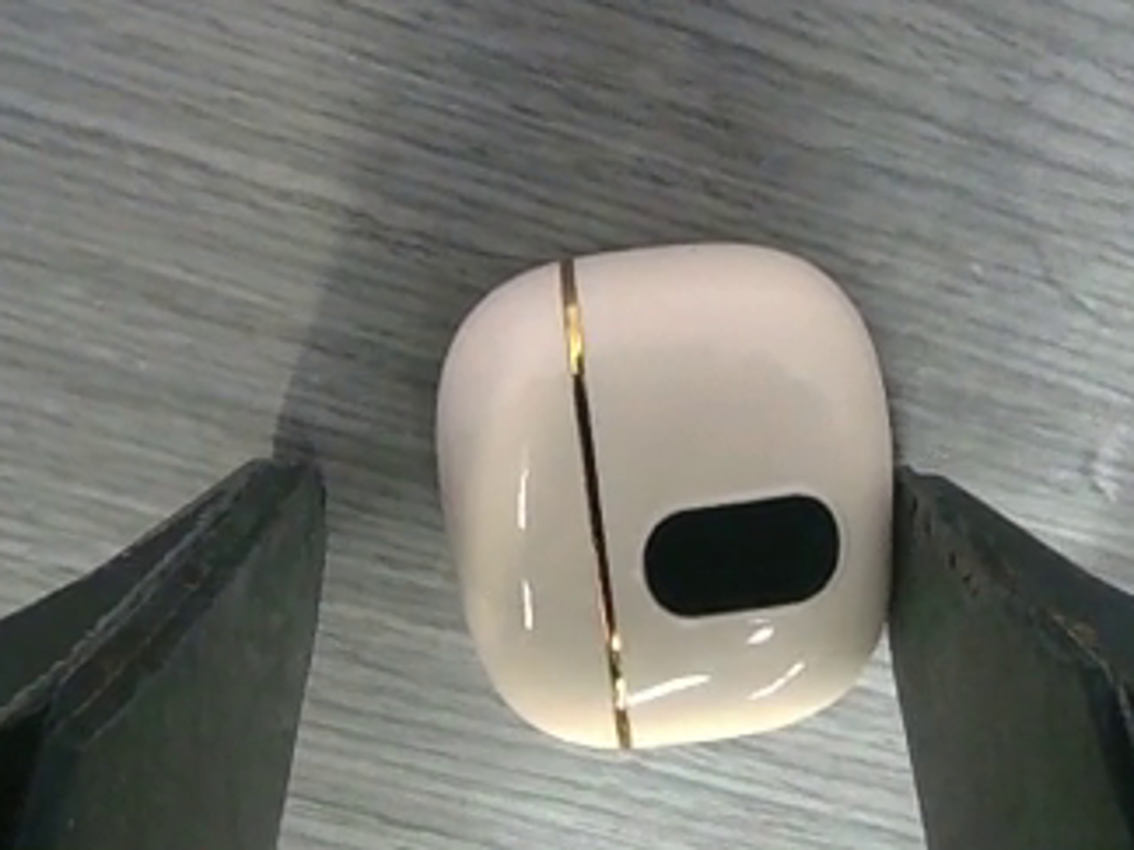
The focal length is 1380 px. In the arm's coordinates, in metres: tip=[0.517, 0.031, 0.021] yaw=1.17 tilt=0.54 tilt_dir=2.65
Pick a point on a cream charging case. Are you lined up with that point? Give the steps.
Cream charging case: pixel (663, 498)
Spot straight below the gripper: (599, 490)
Gap right in the picture ≈ 0.005 m
Gap up in the picture ≈ 0.010 m
Picture right, in the arm's axes = (cos(yaw), sin(yaw)) = (cos(1.17), sin(1.17)) = (0.390, 0.921)
Picture up, in the arm's axes = (-sin(yaw), cos(yaw)) = (-0.921, 0.390)
Move = gap right · picture right + gap up · picture up = 0.005 · (0.390, 0.921) + 0.010 · (-0.921, 0.390) = (-0.007, 0.009) m
Goal = tip + move = (0.517, 0.031) + (-0.007, 0.009) = (0.510, 0.040) m
Distance to move = √((-0.007)² + 0.009²) = 0.011 m
Lined up (within 0.02 m)? 0.011 < 0.02, so yes
